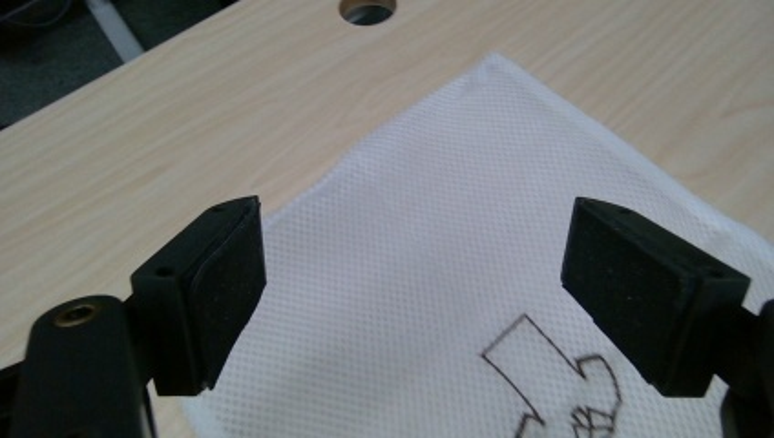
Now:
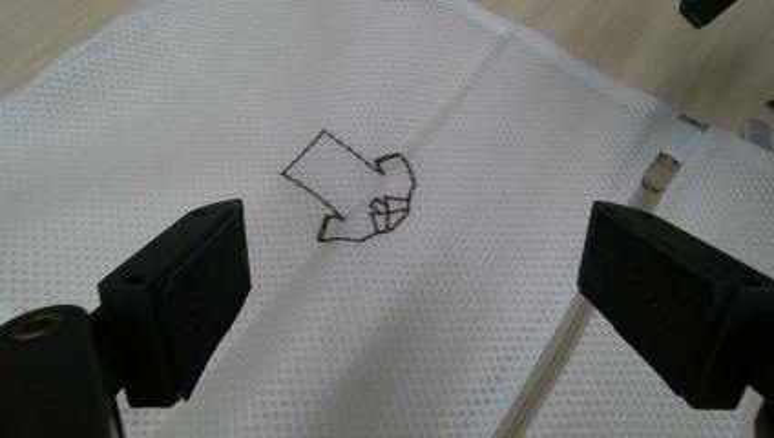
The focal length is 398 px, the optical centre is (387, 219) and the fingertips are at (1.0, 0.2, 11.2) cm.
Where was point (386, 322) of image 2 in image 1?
out of view
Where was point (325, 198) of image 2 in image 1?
[525, 393]
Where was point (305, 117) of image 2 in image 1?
[507, 296]
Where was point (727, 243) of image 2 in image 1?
out of view
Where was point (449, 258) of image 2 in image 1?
out of view
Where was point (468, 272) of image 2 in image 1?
out of view
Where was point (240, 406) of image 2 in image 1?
out of view
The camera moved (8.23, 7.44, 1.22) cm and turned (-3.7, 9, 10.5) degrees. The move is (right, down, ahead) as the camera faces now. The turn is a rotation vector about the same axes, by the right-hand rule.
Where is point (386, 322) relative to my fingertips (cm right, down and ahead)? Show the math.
Match in image 1: out of view, so can't triangulate
Depth by eye ~ 18.0 cm
Right of the camera = (x - centre x) * depth / focal length = (386 - 387) * 18.0 / 398 = 0.0 cm
Down from the camera = (y - centre y) * depth / focal length = (322 - 219) * 18.0 / 398 = 4.7 cm
Offset = (right, down, depth) - fingertips = (0.0, 4.7, 18.0) - (1.0, 0.2, 11.2) = (-1.0, 4.5, 6.8) cm
Between the fingers? no
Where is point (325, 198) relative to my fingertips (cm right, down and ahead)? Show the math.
Match in image 1: (525, 393)
Lens distortion: small
Without the rotation = (525, 393) rotated by (3.7, -9, -10.5) degrees = (481, 336)
Parallax in x = 481 - 325 = 156 px
Pixels from centre = 481 - 387 = 94 px
Depth = (focal length * move right - pixels from centre * move ahead) / parallax = (398 * 8.23 - 94 * 1.22) / 156 = (3275.54 - 114.68) / 156 = 3160.86 / 156 = 20.3 cm
Right of the camera = (x - centre x) * depth / focal length = (325 - 387) * 20.3 / 398 = -3.2 cm
Down from the camera = (y - centre y) * depth / focal length = (198 - 219) * 20.3 / 398 = -1.1 cm
Offset = (right, down, depth) - fingertips = (-3.2, -1.1, 20.3) - (1.0, 0.2, 11.2) = (-4.2, -1.3, 9.1) cm
Between the fingers? no
